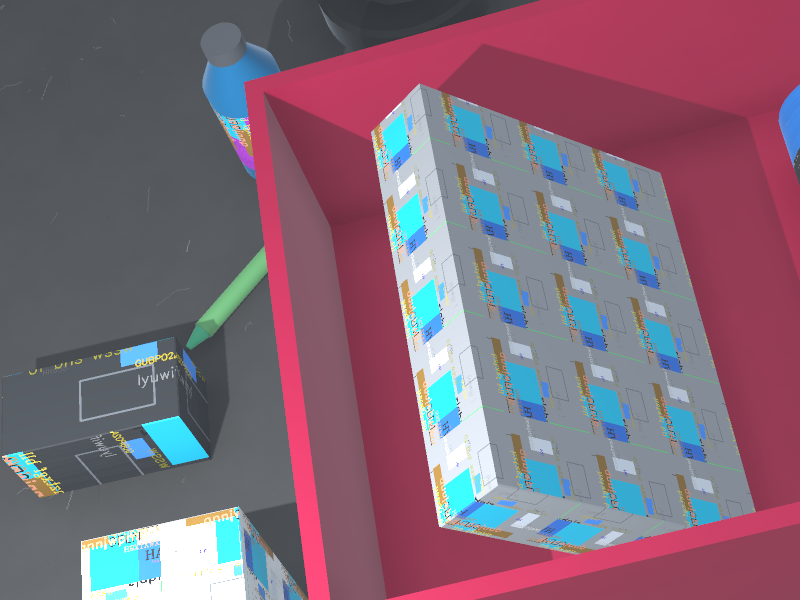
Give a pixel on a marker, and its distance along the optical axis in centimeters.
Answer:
(229, 300), 131.1 centimeters

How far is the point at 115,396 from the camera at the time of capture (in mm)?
1227

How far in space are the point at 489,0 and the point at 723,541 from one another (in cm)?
58.2

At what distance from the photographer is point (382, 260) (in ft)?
4.297

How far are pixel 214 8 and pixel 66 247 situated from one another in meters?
0.243

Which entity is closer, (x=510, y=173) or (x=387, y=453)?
(x=510, y=173)

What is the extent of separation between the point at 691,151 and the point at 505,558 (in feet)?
1.092

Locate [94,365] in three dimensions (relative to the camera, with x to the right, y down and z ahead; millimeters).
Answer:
(-210, 45, 1244)

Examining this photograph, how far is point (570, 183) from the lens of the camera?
1.176m

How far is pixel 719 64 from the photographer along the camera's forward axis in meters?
1.243

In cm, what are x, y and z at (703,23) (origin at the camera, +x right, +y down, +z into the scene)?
(20.2, -18.4, 120.5)

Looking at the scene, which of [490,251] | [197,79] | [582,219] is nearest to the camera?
[490,251]

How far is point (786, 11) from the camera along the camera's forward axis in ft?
3.959

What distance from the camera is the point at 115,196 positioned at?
140.5 centimetres

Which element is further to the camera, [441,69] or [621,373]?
[441,69]

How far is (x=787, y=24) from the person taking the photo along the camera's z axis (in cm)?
121.8

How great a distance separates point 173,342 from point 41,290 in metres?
0.184

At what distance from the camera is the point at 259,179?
45.67 inches
